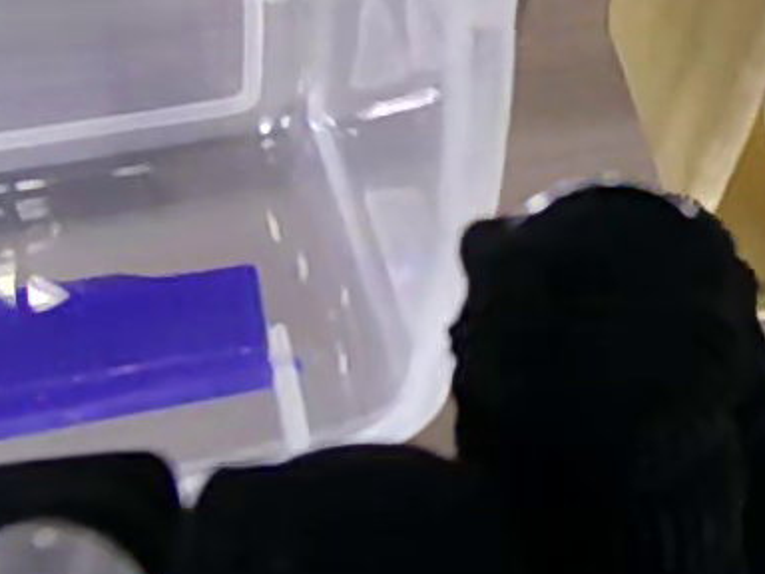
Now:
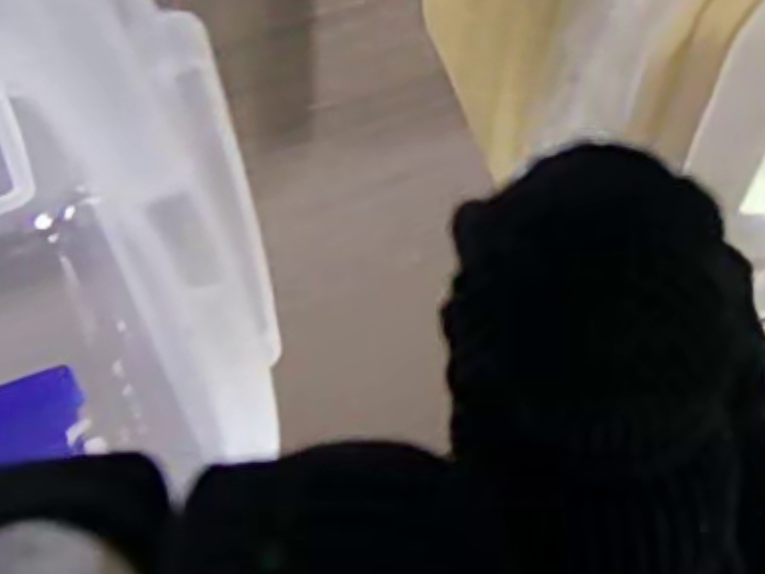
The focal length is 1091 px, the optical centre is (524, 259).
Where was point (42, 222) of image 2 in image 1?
[264, 126]
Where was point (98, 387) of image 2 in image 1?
[282, 291]
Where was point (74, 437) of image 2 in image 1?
[257, 325]
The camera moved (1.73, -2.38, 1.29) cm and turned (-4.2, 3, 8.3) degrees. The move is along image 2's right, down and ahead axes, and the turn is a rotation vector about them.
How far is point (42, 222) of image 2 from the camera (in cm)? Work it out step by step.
Same point in image 1: (264, 126)
Lens distortion: small
With the camera's turn undone = (264, 126) rotated by (4.2, -3, -8.3) degrees = (177, 86)
Disparity in y = 86 − 222 = -136 px
Pixels from centre = 86 − 259 = -173 px
Depth = (focal length × move down − pixels from centre × move ahead) / disparity = (1091 × (-2.38) − (-173) × 1.29) / (-136) = (-2596.58 − (-223.17)) / (-136) = -2373.41 / (-136) = 17.5 cm
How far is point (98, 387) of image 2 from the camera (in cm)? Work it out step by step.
Same point in image 1: (282, 291)
Lens distortion: small
With the camera's turn undone = (282, 291) rotated by (4.2, -3, -8.3) degrees = (223, 250)
Disparity in y = 250 − 387 = -137 px
Pixels from centre = 250 − 259 = -9 px
Depth = (focal length × move down − pixels from centre × move ahead) / disparity = (1091 × (-2.38) − (-9) × 1.29) / (-137) = (-2596.58 − (-11.61)) / (-137) = -2584.97 / (-137) = 18.9 cm
